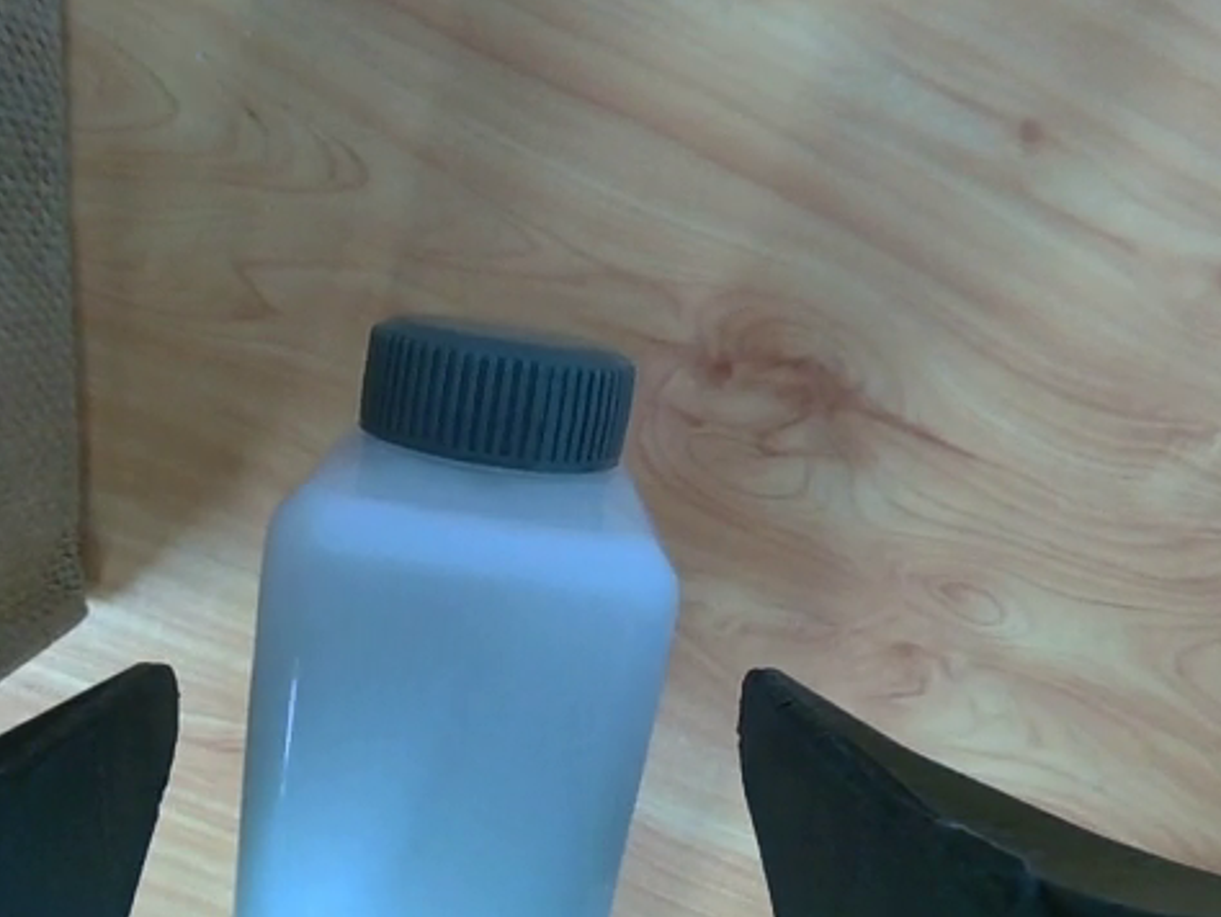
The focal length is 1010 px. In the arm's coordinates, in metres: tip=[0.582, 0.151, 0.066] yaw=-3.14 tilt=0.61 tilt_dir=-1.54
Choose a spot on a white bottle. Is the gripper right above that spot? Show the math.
White bottle: pixel (467, 593)
Spot straight below the gripper: (454, 691)
Offset right in the image ≈ 0.003 m
Offset up in the image ≈ 0.027 m
Image right, in the arm's axes = (cos(yaw), sin(yaw)) = (cos(-3.14), sin(-3.14)) = (-1.000, -0.002)
Image up, in the arm's axes = (-sin(yaw), cos(yaw)) = (0.002, -1.000)
Move = offset right × image right + offset up × image up = 0.003 × (-1.000, -0.002) + 0.027 × (0.002, -1.000) = (-0.003, -0.027) m
New position = tip + move = (0.582, 0.151) + (-0.003, -0.027) = (0.579, 0.124) m
Length of the move = √((-0.003)² + (-0.027)²) = 0.027 m
Lined up (within 0.02 m)? 0.027 ≥ 0.02, so no
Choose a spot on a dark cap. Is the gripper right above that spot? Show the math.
Dark cap: pixel (501, 397)
Spot straight below the gripper: (454, 691)
Offset right in the image ≈ 0.007 m
Offset up in the image ≈ 0.046 m
Image right, in the arm's axes = (cos(yaw), sin(yaw)) = (cos(-3.14), sin(-3.14)) = (-1.000, -0.002)
Image up, in the arm's axes = (-sin(yaw), cos(yaw)) = (0.002, -1.000)
Move = offset right × image right + offset up × image up = 0.007 × (-1.000, -0.002) + 0.046 × (0.002, -1.000) = (-0.007, -0.046) m
New position = tip + move = (0.582, 0.151) + (-0.007, -0.046) = (0.575, 0.105) m
Length of the move = √((-0.007)² + (-0.046)²) = 0.047 m
Lined up (within 0.02 m)? 0.047 ≥ 0.02, so no
